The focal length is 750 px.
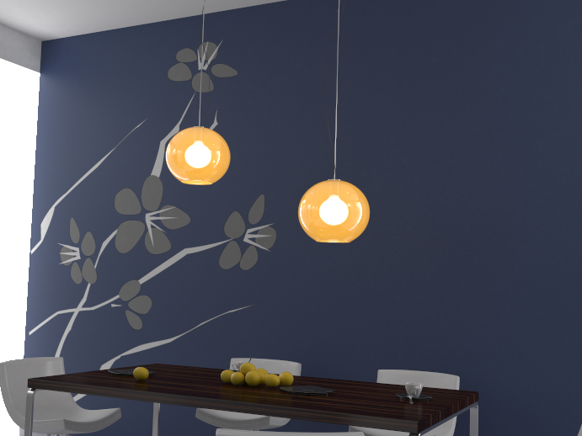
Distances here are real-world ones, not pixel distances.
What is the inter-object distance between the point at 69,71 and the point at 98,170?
99 centimetres

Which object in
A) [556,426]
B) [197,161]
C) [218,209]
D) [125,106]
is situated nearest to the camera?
[197,161]

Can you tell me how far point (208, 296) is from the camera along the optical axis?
5787mm

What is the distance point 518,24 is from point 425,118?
84 cm

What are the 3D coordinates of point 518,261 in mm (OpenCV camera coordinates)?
(1453, 278, 4821)

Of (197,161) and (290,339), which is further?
(290,339)

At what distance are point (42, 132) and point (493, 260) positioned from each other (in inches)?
163

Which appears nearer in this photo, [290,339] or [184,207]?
[290,339]

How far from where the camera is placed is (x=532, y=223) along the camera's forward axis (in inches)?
189

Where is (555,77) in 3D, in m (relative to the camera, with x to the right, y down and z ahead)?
(1.69, -0.89, 4.84)

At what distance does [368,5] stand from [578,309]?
2557mm

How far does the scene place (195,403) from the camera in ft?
10.9

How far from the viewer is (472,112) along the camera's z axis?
505 cm

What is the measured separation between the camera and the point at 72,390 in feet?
11.9

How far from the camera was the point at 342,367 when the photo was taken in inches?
207

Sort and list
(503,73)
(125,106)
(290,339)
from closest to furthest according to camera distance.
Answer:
(503,73) → (290,339) → (125,106)

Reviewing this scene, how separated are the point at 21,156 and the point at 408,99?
379 cm

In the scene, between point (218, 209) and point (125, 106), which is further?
point (125, 106)

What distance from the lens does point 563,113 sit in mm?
4803

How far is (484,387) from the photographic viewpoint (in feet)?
15.8

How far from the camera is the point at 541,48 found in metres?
4.90

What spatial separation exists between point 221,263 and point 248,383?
2.10 metres

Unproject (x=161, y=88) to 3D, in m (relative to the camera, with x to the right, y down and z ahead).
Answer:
(-1.08, -1.07, 6.19)
